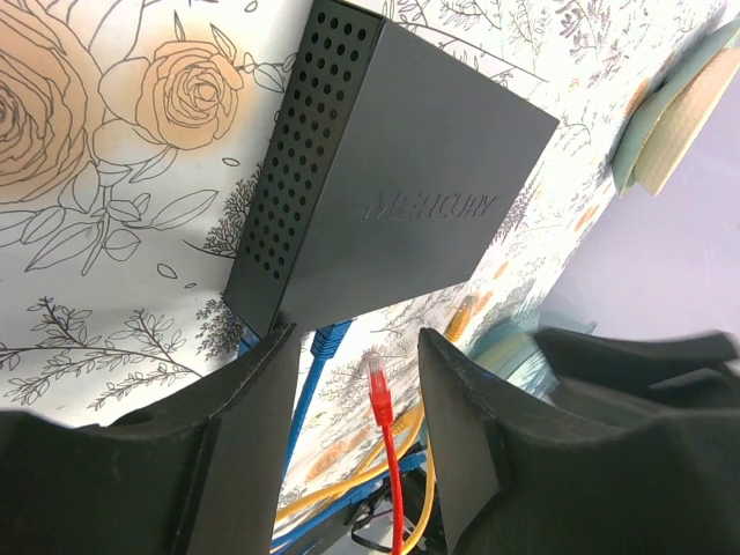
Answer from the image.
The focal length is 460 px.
Is the surface at (259, 64) less than 30 cm from the camera?
A: Yes
B: No
A
Estimate how far from the lens the surface at (481, 494) is.
A: 7.1 cm
B: 1.1 cm
C: 3.8 cm
D: 2.0 cm
A
The surface at (346, 261) vs the surface at (223, 394), which is nearer the lens?
A: the surface at (223, 394)
B: the surface at (346, 261)
A
